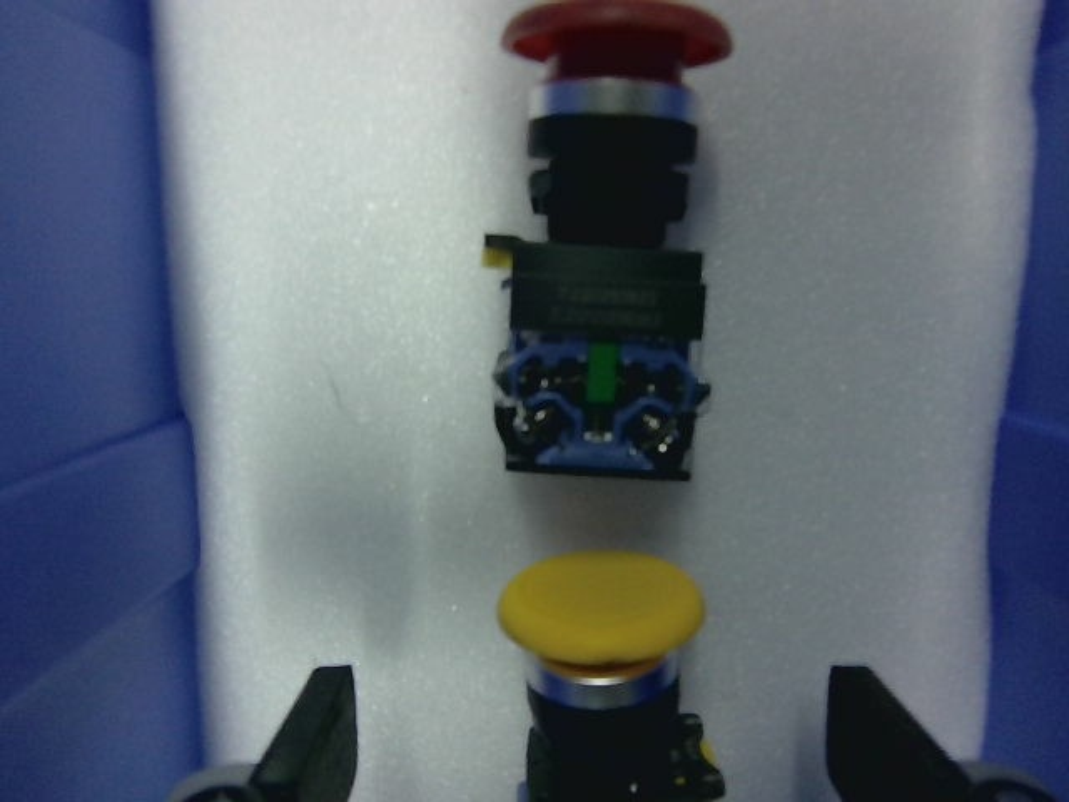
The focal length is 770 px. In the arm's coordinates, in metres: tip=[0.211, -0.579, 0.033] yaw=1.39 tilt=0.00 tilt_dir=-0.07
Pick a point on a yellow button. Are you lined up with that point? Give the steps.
Yellow button: at (588, 609)
Going straight down, the gripper lands at: (598, 681)
Offset right in the image: about -0.003 m
Offset up in the image: about 0.022 m
Image right, in the arm's axes = (cos(yaw), sin(yaw)) = (cos(1.39), sin(1.39)) = (0.180, 0.984)
Image up, in the arm's axes = (-sin(yaw), cos(yaw)) = (-0.984, 0.180)
Move = offset right * image right + offset up * image up = -0.003 * (0.180, 0.984) + 0.022 * (-0.984, 0.180) = (-0.022, 0.001) m
Target = tip + move = (0.211, -0.579) + (-0.022, 0.001) = (0.189, -0.578) m
Length of the move = sqrt((-0.022)^2 + 0.001^2) = 0.022 m
Lined up (within 0.02 m)? 0.022 >= 0.02, so no
